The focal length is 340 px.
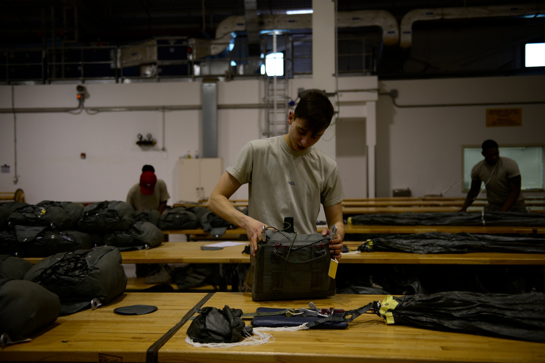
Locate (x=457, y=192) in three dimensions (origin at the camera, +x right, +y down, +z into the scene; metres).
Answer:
(4.15, 0.26, 7.68)

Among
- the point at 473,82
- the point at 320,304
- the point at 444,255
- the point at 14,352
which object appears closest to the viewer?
the point at 14,352

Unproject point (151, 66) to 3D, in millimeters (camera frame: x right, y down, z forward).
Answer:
(-2967, -2810, 8391)

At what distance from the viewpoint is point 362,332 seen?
1259 millimetres

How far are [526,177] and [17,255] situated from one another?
9.04 meters

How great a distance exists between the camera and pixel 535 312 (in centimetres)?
125

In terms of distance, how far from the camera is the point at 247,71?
8.39 metres

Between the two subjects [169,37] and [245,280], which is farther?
[169,37]

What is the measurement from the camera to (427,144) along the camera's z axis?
7.76m

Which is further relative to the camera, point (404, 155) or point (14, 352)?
point (404, 155)

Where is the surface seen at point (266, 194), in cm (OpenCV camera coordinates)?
(-3, 6, 165)

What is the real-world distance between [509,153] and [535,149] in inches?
21.9

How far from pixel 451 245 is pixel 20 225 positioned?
3291 mm

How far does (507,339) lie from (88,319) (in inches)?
63.0

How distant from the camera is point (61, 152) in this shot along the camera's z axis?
8102mm

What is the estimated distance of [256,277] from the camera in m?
1.49

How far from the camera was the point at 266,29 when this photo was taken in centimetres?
770

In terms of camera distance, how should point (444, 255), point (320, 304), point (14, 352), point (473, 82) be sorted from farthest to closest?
point (473, 82) > point (444, 255) > point (320, 304) > point (14, 352)

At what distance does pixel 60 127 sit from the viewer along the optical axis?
806cm

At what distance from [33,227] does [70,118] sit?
6.34 metres

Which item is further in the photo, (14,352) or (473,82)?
(473,82)

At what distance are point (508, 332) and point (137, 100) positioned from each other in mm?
8045

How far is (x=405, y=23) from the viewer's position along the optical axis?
7.31 m
